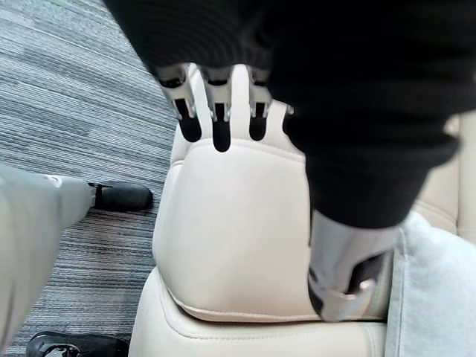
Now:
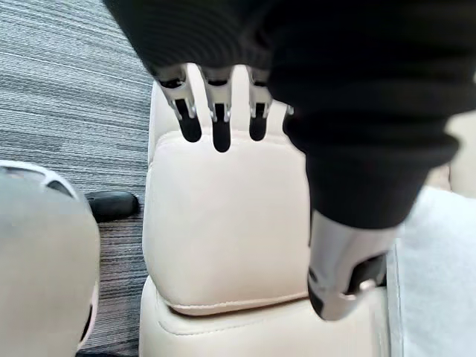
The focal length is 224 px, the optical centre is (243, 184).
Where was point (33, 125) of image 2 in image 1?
[65, 107]
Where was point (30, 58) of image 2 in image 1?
[73, 43]
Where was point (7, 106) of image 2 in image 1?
[44, 85]
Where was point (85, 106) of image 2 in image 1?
[117, 97]
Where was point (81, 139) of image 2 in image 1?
[109, 128]
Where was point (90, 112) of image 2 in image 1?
[121, 104]
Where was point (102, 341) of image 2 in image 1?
[91, 330]
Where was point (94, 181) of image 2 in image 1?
[115, 171]
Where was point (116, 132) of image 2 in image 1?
[142, 127]
